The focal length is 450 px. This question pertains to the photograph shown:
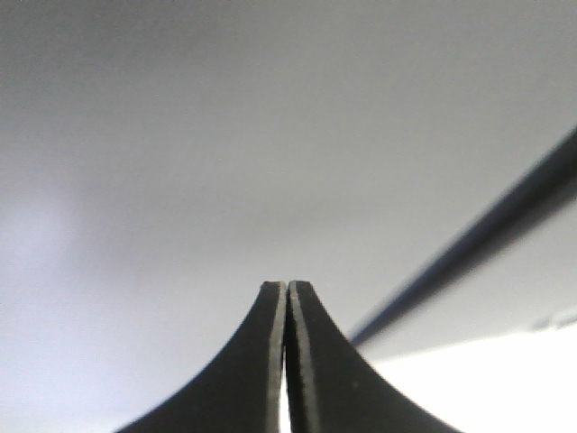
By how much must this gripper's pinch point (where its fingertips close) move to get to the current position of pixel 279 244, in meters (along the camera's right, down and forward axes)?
(-0.003, -0.011, 0.081)

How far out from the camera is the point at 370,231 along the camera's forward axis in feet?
0.676

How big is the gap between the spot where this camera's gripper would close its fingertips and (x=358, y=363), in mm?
44

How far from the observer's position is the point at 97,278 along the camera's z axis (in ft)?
0.625

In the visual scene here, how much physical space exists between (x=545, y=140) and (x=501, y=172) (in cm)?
2.2

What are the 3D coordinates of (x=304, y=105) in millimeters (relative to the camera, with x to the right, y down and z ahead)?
(5, -28, 126)

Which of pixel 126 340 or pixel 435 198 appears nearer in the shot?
pixel 435 198

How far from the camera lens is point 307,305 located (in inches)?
3.94

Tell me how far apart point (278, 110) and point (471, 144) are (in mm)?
75

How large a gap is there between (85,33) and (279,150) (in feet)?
0.212

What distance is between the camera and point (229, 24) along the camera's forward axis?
3.94 inches

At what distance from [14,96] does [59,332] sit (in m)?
0.173

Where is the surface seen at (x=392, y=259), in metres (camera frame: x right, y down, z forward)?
(0.058, 0.031, 0.244)

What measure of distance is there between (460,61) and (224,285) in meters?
0.158

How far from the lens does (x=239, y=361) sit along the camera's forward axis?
0.078 metres

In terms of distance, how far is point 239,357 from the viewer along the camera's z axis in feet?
0.258

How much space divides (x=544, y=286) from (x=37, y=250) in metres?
0.327

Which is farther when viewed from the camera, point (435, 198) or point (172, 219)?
point (435, 198)

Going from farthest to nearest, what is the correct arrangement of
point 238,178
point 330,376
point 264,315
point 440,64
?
1. point 238,178
2. point 440,64
3. point 264,315
4. point 330,376

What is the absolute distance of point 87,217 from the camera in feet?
0.497

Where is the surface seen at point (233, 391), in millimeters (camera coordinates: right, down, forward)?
(-8, 29, 68)

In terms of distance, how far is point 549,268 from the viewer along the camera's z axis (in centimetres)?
28.0

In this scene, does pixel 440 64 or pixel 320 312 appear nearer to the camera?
pixel 320 312

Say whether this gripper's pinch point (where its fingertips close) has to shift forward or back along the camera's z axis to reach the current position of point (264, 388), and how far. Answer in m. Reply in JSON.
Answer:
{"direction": "back", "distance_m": 0.052}

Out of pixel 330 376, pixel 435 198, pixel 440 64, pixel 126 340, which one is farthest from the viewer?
pixel 126 340

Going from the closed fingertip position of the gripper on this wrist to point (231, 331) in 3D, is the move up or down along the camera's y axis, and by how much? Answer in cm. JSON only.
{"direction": "down", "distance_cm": 5.2}

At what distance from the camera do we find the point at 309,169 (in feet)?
0.502
